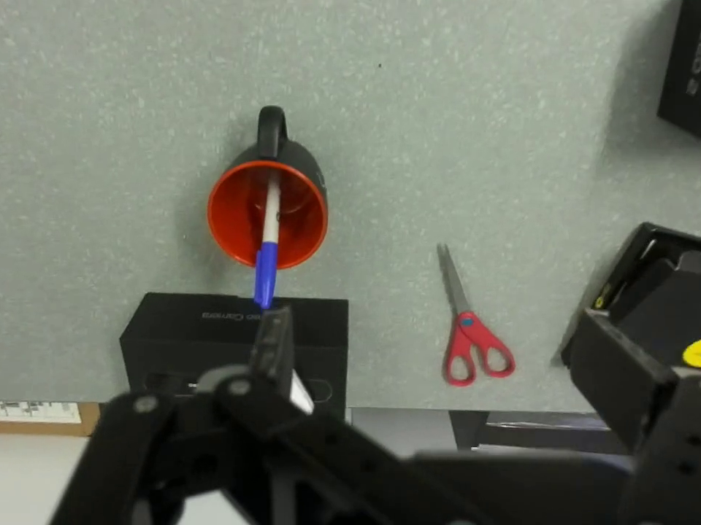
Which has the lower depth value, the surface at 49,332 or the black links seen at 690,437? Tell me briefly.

The nearer one is the black links seen at 690,437.

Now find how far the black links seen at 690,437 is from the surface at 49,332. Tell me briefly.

They're about 59.5 centimeters apart.

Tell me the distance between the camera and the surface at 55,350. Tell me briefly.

Depth: 56.4 centimeters.

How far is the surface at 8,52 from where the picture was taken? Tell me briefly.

About 41.4 centimeters from the camera.

